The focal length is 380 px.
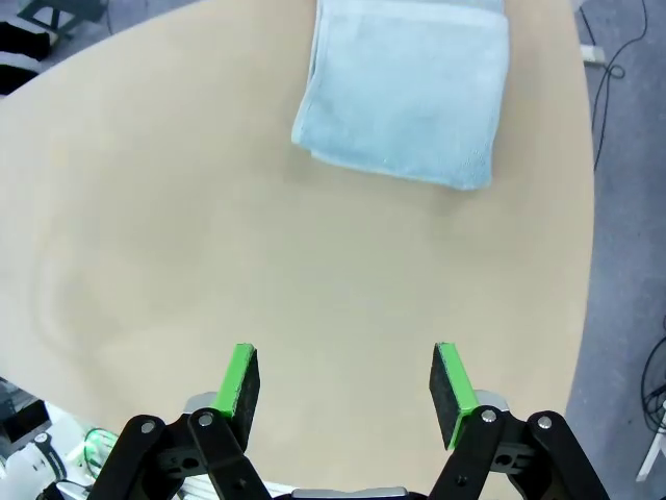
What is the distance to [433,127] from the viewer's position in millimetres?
286

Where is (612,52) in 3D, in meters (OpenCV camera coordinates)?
(0.955, -0.703, 0.901)

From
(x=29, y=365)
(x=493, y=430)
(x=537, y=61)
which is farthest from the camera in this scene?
(x=29, y=365)

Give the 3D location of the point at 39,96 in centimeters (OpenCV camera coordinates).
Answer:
(-47.4, -25.7, 42.9)

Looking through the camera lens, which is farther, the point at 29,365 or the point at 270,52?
the point at 29,365

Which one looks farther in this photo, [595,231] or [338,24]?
[595,231]

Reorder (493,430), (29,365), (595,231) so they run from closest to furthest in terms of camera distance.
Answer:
1. (493,430)
2. (29,365)
3. (595,231)

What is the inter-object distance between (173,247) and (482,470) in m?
0.396

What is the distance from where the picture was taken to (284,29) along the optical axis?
32.7cm

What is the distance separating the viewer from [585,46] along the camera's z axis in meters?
0.908

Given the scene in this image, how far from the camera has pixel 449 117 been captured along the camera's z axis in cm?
28.2

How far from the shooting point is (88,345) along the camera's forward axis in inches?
18.72

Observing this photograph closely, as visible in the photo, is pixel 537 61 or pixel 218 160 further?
pixel 218 160

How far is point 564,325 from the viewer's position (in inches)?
12.34

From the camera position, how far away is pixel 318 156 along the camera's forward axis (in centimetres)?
32.0

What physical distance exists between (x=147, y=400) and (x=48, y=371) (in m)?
0.273

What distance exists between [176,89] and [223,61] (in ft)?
0.211

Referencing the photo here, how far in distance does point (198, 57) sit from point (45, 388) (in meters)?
0.657

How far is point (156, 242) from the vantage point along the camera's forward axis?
404 mm

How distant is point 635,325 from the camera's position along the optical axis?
104.8 centimetres

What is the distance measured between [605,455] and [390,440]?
4.887ft

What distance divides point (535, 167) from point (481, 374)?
203mm

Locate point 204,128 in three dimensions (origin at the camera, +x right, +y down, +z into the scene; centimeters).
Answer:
(-13.7, -13.5, 36.6)
